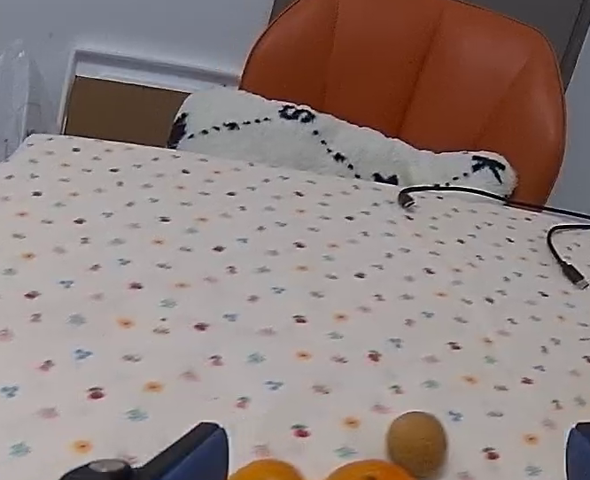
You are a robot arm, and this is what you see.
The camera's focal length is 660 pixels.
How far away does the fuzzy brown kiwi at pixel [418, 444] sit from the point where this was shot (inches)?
approximately 10.0 inches
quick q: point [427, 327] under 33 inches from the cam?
yes
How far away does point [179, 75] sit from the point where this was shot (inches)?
approximately 65.6 inches
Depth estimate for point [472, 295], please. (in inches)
approximately 16.5 inches
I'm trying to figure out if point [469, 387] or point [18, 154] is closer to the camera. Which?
point [469, 387]
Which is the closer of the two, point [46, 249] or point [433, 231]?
point [46, 249]
